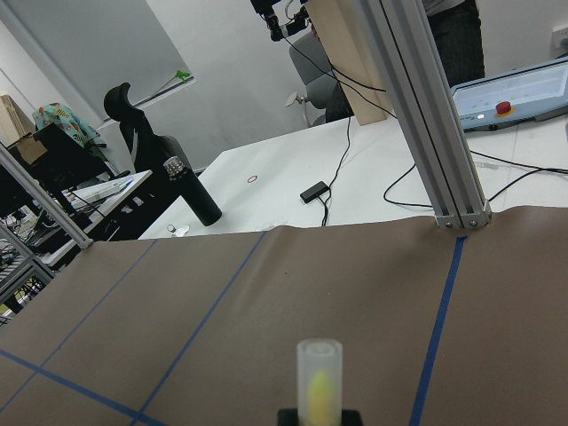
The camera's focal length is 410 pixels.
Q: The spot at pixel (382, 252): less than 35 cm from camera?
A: no
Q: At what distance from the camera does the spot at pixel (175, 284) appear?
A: 86.5 cm
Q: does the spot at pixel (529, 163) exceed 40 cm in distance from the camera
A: yes
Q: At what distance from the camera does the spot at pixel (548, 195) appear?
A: 68.7 cm
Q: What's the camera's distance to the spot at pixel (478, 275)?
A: 50.0 cm
